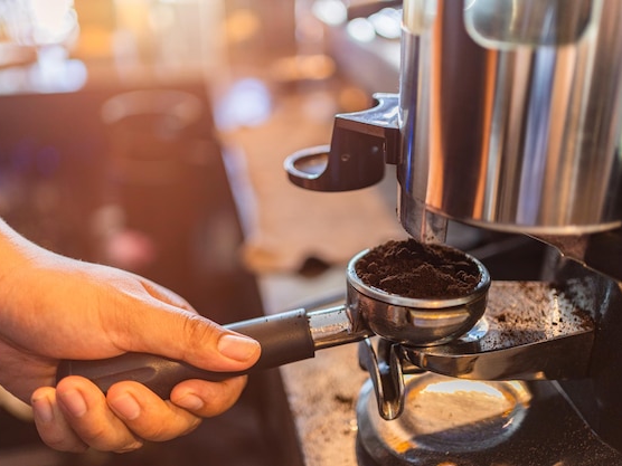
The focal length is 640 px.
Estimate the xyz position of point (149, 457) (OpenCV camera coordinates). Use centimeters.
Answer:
(-22, 31, 87)

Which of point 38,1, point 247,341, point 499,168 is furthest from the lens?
point 38,1

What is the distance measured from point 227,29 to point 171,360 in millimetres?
2074

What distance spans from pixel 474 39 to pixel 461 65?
0.01 metres

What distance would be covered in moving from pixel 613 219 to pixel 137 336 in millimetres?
353

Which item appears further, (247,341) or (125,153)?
(125,153)

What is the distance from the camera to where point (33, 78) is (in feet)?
6.67

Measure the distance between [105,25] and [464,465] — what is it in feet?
8.01

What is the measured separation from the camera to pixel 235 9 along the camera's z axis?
2338 millimetres

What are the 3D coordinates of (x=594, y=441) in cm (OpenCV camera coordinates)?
(21, 16, 48)

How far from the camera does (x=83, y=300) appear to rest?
54 centimetres

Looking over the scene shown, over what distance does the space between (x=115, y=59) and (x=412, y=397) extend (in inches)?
83.9

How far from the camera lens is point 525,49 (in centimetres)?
32

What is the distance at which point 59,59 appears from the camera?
2.27 m

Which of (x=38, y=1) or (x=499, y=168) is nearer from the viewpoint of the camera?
(x=499, y=168)

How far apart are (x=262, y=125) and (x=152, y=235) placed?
1.27ft

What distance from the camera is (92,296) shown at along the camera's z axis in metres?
0.54

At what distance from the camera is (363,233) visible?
1080 millimetres

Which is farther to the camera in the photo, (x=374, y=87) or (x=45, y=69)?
(x=45, y=69)

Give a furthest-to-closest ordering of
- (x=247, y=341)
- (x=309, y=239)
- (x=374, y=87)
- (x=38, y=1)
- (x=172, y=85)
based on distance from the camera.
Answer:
1. (x=38, y=1)
2. (x=172, y=85)
3. (x=374, y=87)
4. (x=309, y=239)
5. (x=247, y=341)

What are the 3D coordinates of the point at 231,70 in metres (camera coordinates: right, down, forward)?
(-0.28, -0.57, 2.22)

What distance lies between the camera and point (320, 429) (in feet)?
1.74

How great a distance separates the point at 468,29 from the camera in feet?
1.10
